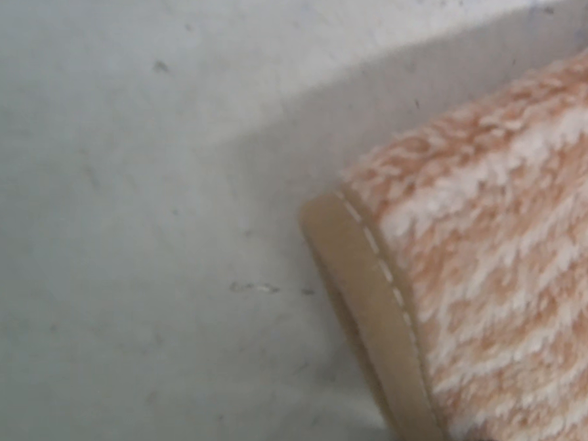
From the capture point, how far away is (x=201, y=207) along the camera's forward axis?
7.0 centimetres

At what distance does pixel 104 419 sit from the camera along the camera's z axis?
0.251 ft

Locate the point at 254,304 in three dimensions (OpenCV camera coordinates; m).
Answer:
(-0.005, 0.013, 0.076)

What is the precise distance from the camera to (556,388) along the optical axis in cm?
8.1

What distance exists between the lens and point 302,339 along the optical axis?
8.0 cm

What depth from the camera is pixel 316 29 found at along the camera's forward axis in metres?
0.07

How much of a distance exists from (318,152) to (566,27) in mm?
53

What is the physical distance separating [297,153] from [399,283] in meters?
0.03

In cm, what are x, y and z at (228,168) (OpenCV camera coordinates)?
(-0.8, -0.7, 6.9)

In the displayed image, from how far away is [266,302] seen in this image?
77mm

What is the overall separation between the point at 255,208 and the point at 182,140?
13mm

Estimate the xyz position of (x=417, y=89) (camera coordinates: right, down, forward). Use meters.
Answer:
(0.021, -0.021, 0.071)

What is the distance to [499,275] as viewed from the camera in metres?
0.07

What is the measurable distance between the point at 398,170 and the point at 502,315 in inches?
1.26

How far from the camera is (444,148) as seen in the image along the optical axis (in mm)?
65

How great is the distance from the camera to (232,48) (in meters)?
0.07
